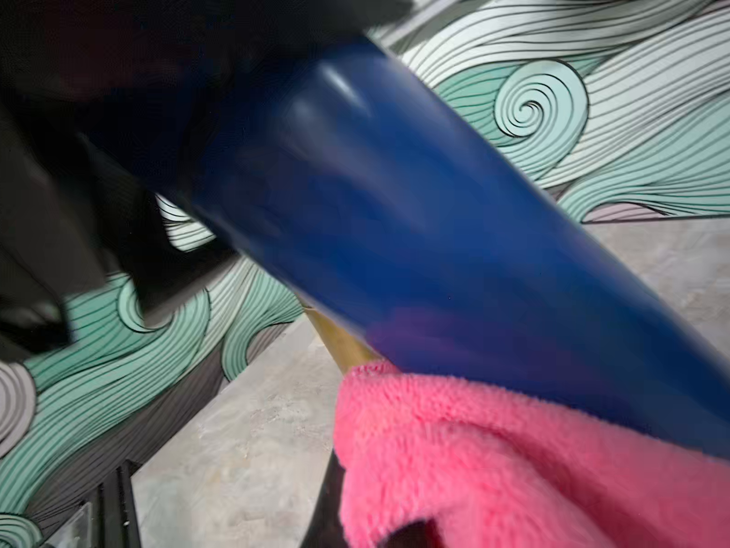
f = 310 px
**nearer the camera? the blue thermos seen at (411, 228) or the spot at (182, 487)**
The blue thermos seen at (411, 228)

**Taking depth into account, what's the distance between the pink cloth seen at (529, 466) and the blue thermos seen at (411, 228)? Roughly is fine.**
~5 cm

**Find the depth of the pink cloth seen at (529, 466). Roughly is fine.**
~6 cm

**distance camera the spot at (161, 425)
Roughly is fine.**
~59 cm

**I'm wondering how far the spot at (699, 80) is from the spot at (182, 487). Roughly is fine.**
~87 cm

**Which is the more distant of the spot at (466, 217) and the spot at (699, 80)?**
The spot at (699, 80)

